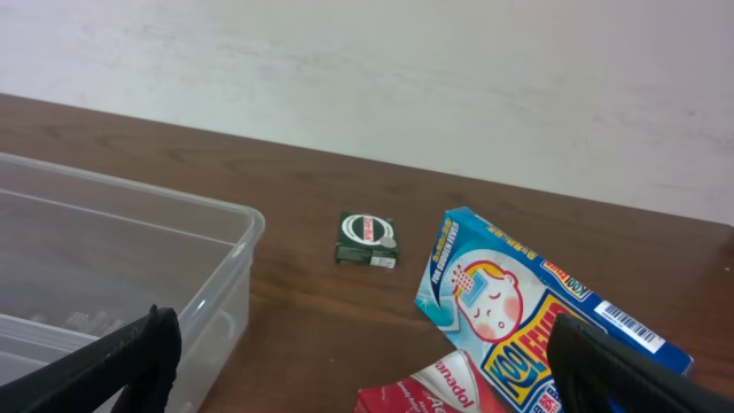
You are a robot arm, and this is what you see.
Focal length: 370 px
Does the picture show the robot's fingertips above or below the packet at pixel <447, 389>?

above

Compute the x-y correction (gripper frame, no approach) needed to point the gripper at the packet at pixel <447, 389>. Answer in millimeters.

52 right; 131 down

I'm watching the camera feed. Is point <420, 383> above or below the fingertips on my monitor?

below

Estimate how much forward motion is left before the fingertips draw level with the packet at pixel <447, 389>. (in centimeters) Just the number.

9.3

